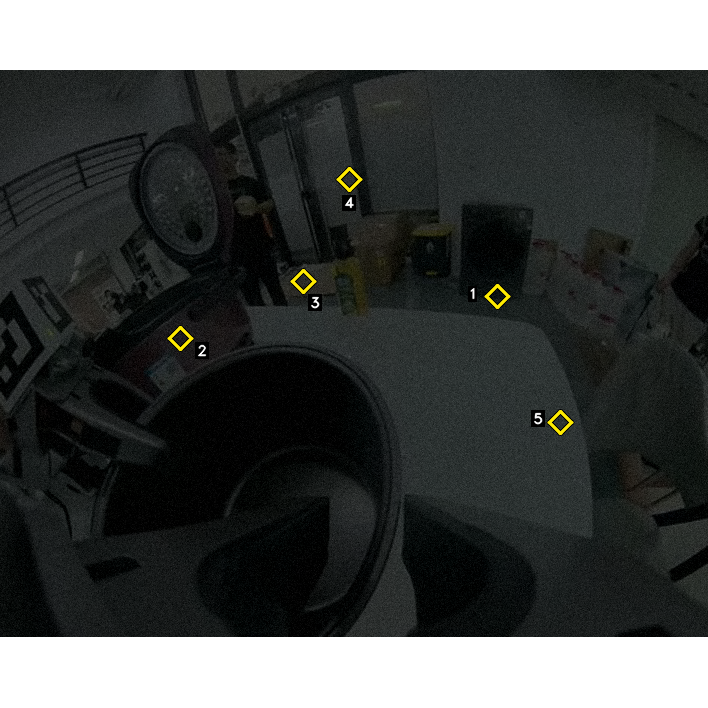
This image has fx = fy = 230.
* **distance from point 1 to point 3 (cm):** 244
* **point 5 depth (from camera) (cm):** 22
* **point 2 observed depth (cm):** 28
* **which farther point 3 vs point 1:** point 3
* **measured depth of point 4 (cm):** 264
